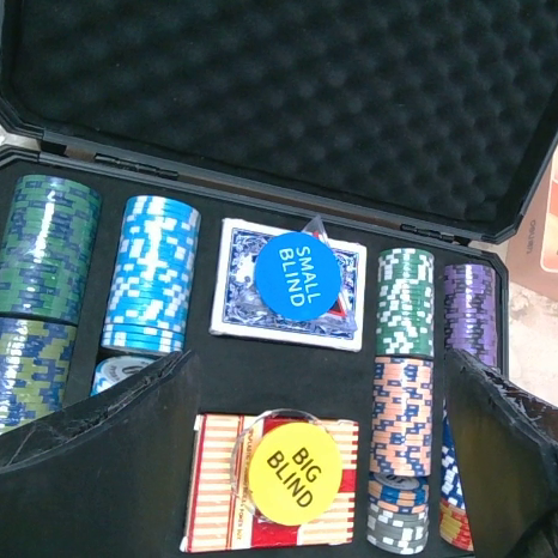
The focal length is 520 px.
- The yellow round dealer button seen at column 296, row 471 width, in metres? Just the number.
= 0.048
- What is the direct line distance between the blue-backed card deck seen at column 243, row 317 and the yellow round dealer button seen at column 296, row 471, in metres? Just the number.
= 0.084
